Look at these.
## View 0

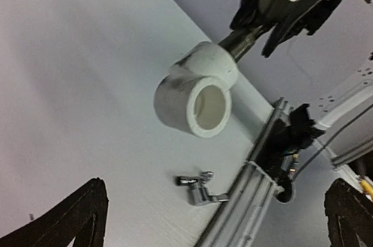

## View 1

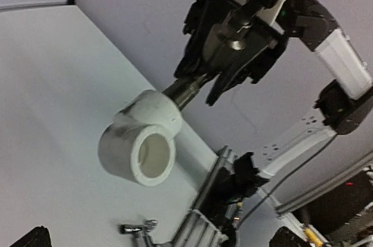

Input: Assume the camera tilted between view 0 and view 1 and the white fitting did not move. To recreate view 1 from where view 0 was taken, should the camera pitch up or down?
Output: Up
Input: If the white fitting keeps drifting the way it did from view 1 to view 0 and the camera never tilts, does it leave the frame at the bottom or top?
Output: Top
